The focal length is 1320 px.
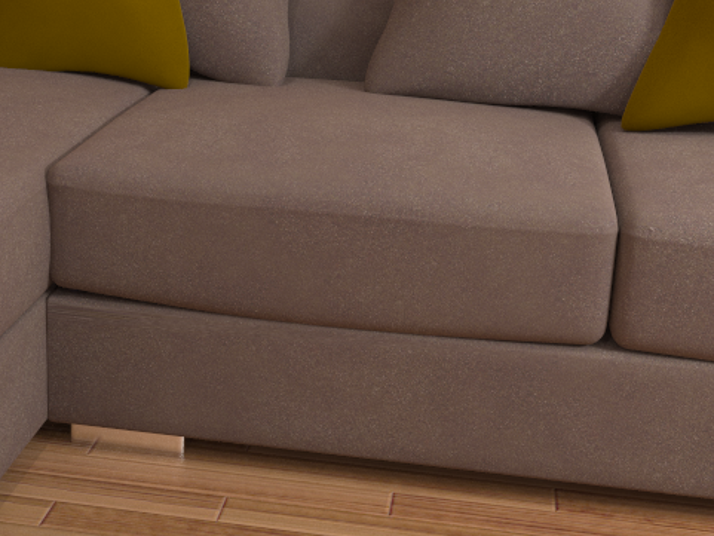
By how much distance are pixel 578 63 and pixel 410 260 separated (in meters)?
0.80

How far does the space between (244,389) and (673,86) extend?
1.06 metres

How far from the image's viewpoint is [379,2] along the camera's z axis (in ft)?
10.2

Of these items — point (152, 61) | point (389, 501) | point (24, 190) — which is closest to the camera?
point (24, 190)

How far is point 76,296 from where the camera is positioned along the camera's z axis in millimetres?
2388

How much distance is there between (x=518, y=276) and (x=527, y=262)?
0.10ft

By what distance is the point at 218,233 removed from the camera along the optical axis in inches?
89.5

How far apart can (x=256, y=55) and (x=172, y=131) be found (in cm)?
55

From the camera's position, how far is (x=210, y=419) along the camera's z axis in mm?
2407

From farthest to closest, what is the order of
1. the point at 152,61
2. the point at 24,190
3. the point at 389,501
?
the point at 152,61
the point at 389,501
the point at 24,190

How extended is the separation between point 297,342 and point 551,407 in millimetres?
453

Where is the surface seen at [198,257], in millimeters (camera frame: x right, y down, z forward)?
(-278, -18, 2294)

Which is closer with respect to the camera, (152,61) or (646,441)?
(646,441)

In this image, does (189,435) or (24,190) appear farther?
(189,435)

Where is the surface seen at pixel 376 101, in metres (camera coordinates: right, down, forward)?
(0.04, -0.36, 2.81)

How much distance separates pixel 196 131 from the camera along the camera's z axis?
249cm

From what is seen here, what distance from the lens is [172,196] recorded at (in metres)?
2.27

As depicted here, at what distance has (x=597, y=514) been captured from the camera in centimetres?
237

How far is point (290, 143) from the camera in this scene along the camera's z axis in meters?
2.42

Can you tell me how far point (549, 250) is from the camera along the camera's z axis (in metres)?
2.22

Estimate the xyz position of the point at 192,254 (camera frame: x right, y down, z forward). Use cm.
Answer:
(-29, -2, 229)

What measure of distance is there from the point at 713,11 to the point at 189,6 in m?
1.16
